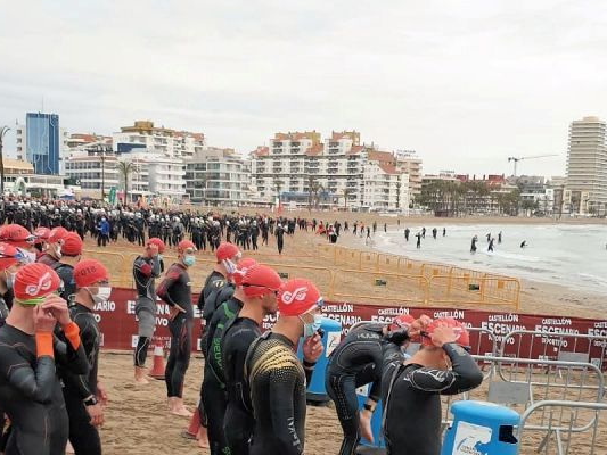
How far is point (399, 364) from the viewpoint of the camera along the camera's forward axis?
4.07m

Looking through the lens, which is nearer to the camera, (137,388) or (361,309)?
(137,388)

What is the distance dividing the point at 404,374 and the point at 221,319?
1.92 metres

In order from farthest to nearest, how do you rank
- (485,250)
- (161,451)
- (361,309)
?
1. (485,250)
2. (361,309)
3. (161,451)

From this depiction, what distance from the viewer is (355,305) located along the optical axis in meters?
11.1

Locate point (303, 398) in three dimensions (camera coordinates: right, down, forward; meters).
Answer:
(0.00, 0.98, 3.48)

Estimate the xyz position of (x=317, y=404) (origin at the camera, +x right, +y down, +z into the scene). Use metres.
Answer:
(0.19, 2.38, 8.15)

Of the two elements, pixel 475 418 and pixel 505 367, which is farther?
pixel 505 367

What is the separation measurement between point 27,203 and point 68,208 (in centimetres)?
448

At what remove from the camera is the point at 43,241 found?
752cm

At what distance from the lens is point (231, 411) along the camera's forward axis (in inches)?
159

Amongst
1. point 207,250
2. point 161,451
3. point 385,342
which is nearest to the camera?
point 385,342

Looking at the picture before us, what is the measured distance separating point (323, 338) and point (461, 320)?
13.8 ft

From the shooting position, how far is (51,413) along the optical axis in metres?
3.53

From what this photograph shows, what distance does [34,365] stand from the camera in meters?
3.41

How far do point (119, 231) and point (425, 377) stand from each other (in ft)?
102

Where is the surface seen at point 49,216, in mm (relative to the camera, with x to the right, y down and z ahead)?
(-12347, -522, 29784)

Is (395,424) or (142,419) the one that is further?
(142,419)

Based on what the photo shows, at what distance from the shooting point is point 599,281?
38875 millimetres

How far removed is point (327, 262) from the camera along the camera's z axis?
1302 inches

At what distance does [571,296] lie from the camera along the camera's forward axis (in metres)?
29.1

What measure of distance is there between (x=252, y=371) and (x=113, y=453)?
3258mm

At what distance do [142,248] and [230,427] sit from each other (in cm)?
2696
